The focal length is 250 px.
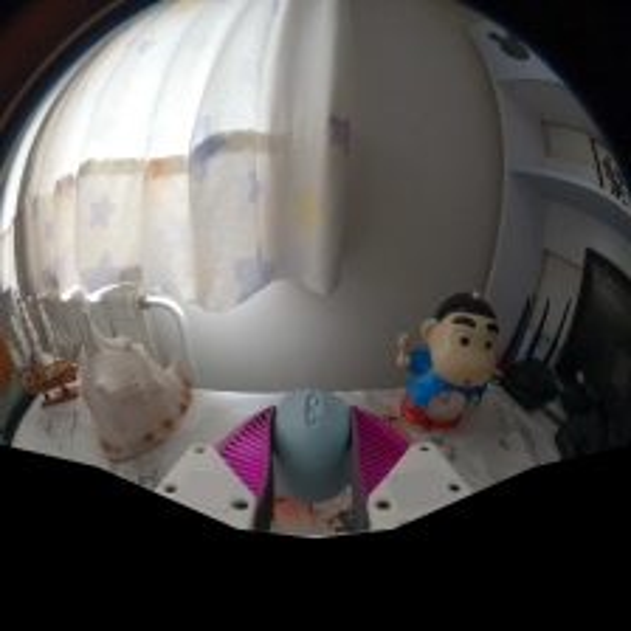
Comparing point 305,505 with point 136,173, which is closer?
point 305,505

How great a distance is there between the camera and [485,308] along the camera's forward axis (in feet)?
0.873

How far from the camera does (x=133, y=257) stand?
0.482 m

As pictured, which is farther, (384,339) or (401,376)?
(401,376)

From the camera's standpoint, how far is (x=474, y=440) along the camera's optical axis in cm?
30.7

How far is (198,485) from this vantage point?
62mm

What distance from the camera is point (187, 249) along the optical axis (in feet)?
1.372

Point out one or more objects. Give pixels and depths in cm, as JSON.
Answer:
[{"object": "grey-blue computer mouse", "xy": [311, 449], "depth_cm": 10.4}, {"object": "white tabletop", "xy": [218, 415], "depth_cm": 34.1}, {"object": "conch shell", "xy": [128, 373], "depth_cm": 24.0}, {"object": "cartoon boy figurine", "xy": [452, 361], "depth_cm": 27.2}]

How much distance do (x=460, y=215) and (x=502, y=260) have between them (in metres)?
0.193

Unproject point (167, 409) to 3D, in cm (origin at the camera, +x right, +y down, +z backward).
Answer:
(-22.0, 14.2, -29.7)

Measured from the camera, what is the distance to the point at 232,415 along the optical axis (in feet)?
1.133

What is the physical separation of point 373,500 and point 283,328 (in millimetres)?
551

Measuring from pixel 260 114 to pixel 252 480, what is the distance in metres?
0.544

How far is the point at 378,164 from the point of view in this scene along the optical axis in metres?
0.443

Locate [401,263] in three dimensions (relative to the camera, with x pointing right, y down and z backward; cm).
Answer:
(20.1, -12.0, -54.8)

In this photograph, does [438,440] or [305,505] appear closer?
[305,505]

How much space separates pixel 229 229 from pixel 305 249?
16.0cm

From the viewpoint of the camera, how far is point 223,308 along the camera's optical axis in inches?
16.51
